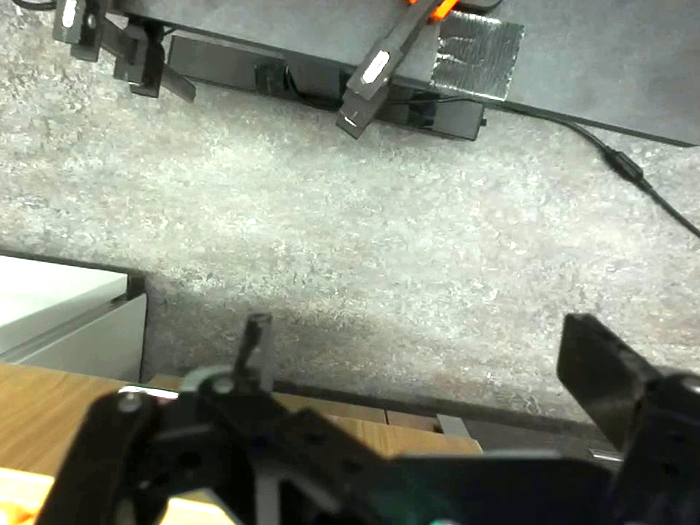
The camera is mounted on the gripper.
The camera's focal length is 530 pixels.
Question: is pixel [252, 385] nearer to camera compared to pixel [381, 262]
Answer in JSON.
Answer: {"result": true}

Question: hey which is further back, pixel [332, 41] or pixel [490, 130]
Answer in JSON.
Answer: {"result": "pixel [490, 130]"}

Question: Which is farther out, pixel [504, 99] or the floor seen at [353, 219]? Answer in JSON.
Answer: {"result": "floor seen at [353, 219]"}

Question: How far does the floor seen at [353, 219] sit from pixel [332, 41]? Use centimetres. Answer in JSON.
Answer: {"result_cm": 77.3}

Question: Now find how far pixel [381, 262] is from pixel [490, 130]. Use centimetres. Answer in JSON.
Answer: {"result_cm": 34.3}

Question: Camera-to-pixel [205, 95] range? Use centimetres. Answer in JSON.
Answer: {"result_cm": 109.6}

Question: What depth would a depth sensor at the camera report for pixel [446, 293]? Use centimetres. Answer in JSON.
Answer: {"result_cm": 113.8}

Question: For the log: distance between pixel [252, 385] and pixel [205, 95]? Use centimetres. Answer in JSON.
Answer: {"result_cm": 108.6}

